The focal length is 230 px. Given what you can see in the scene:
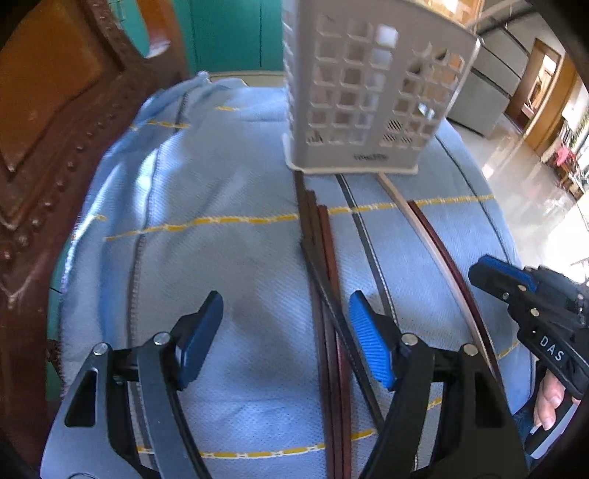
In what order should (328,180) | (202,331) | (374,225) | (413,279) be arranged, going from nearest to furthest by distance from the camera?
(202,331) < (413,279) < (374,225) < (328,180)

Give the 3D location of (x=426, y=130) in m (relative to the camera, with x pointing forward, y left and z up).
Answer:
(0.147, -0.120, 0.090)

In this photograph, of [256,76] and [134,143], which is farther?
[256,76]

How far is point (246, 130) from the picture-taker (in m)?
0.206

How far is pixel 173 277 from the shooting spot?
5.13 inches

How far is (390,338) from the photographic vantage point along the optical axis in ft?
0.245

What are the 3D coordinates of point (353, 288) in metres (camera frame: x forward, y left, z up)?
(0.137, -0.044, -0.032)

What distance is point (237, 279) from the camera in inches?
5.33

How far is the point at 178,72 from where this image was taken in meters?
0.189

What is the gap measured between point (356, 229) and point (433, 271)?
6.9 cm

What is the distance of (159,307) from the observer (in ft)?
0.390

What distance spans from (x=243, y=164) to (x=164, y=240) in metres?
0.090

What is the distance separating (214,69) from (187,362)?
1634 mm

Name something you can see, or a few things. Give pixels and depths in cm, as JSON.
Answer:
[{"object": "white utensil holder", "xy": [368, 85], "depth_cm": 11.6}, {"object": "dark chopsticks", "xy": [331, 350], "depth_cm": 11.6}]

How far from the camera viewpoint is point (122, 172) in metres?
0.169

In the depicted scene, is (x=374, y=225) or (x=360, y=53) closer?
(x=360, y=53)

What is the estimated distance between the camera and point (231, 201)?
162mm

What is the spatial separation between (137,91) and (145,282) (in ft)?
0.507
